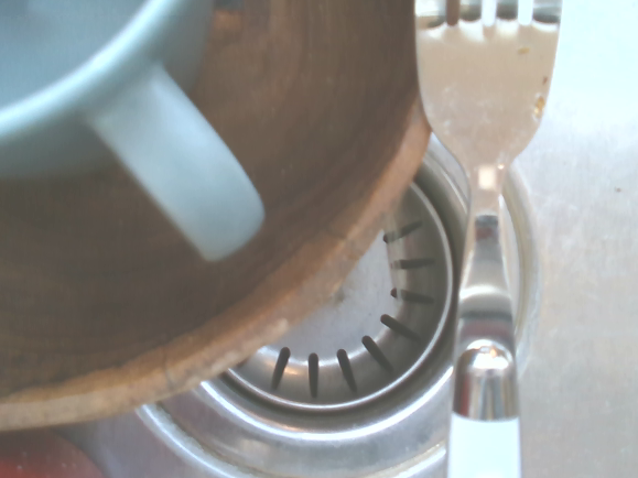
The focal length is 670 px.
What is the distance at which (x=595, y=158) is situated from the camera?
7.59 inches

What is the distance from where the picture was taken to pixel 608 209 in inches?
7.62

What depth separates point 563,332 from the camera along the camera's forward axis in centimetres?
19.4

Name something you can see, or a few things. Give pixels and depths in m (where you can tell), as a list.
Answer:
- drain strainer (381, 334): 0.200 m
- fork (482, 191)
- wooden bowl (249, 247)

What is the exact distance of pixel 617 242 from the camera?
0.637 ft

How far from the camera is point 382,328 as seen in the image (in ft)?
0.655
